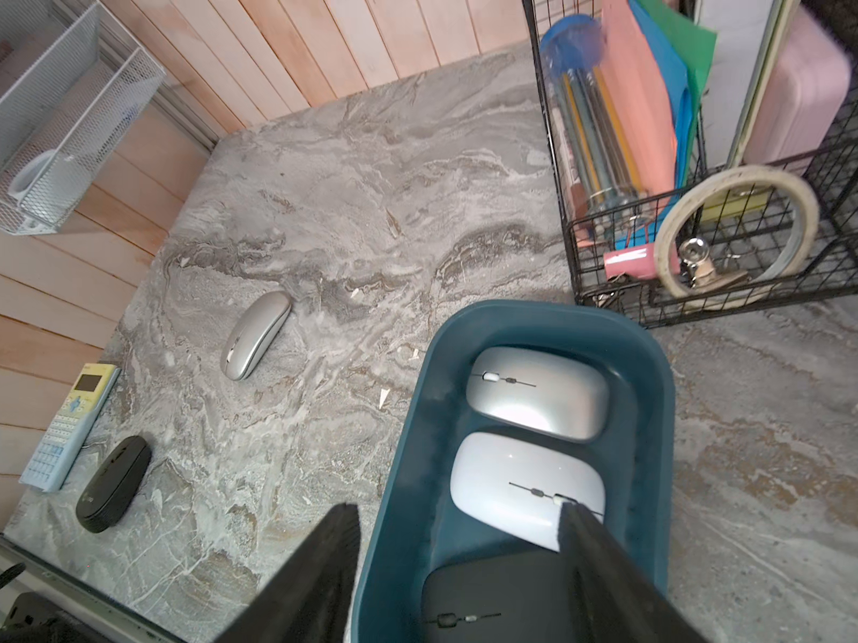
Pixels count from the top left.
lateral correction for the boxed silver mouse at [538, 393]: 5.6 cm right
the white mouse at [524, 490] lateral position vs fingertips: 4.2 cm right
gap fingertips the boxed black mouse at [492, 607]: 18.1 cm
the white mouse at [524, 490] distance along gripper axis: 10.8 cm
the boxed silver mouse at [538, 393] forward separation from the gripper tips along the tool axis: 15.5 cm
